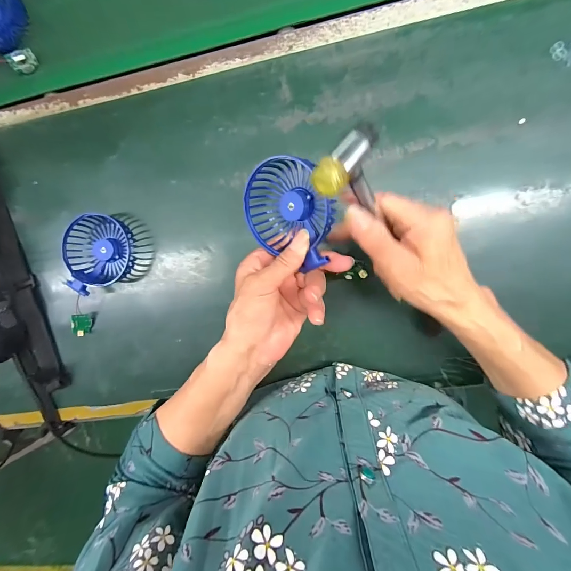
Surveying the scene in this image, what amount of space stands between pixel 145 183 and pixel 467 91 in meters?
0.375

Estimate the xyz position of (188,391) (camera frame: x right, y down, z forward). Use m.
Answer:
(-0.096, 0.102, 0.289)

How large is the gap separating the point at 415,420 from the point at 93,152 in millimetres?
454

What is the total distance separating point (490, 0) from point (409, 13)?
8.5cm

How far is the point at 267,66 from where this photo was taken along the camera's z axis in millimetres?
330

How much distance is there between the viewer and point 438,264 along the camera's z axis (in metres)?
0.232

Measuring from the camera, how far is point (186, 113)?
1.072 ft

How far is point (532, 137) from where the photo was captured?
33.1 centimetres

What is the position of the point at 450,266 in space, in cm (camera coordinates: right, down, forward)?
(12.2, -1.5, 23.4)

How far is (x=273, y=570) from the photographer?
19.0 centimetres

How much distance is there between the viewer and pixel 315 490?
229 mm

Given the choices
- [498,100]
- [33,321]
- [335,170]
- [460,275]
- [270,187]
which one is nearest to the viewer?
[335,170]

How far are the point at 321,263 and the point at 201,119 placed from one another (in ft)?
0.743

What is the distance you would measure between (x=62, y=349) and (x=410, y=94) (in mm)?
536

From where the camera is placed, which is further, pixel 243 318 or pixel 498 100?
pixel 498 100

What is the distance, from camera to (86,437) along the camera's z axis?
1170 mm

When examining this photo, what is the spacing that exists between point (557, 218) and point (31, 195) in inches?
24.89

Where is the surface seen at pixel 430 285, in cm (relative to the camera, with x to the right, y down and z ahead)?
(10.9, -0.1, 23.8)

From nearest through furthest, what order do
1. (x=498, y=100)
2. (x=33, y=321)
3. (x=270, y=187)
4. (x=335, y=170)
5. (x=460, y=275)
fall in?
(x=335, y=170) < (x=460, y=275) < (x=270, y=187) < (x=498, y=100) < (x=33, y=321)

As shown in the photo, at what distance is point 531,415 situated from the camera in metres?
0.276

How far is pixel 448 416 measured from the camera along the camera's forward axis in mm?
274

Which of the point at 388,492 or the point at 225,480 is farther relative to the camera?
the point at 225,480

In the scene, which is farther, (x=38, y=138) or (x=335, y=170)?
(x=38, y=138)
